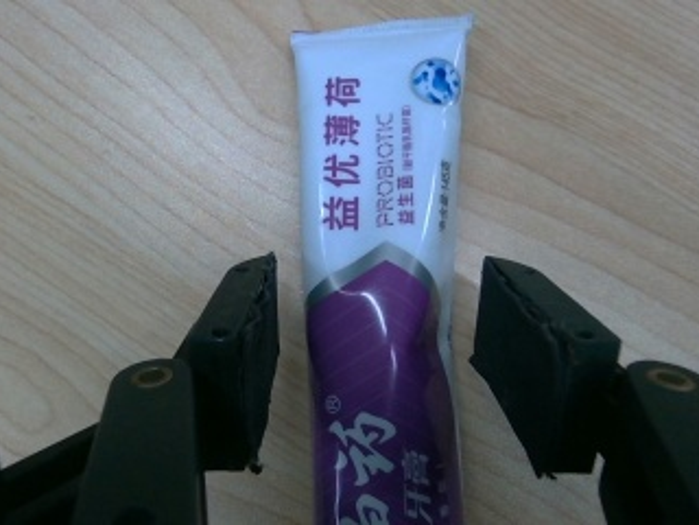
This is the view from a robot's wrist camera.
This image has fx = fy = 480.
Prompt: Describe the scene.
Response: A white and purple toothpaste tube with Chinese lettering lies on a light wood-grain surface. Two black gripper jaws are spread apart on either side of it. The lower end of the tube runs out of view.

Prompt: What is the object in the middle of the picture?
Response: A tube of toothpaste

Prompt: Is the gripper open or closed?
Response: The gripper is open.

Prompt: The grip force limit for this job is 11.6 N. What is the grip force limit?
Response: 11.6 N

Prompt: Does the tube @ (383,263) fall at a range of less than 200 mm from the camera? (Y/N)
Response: Y

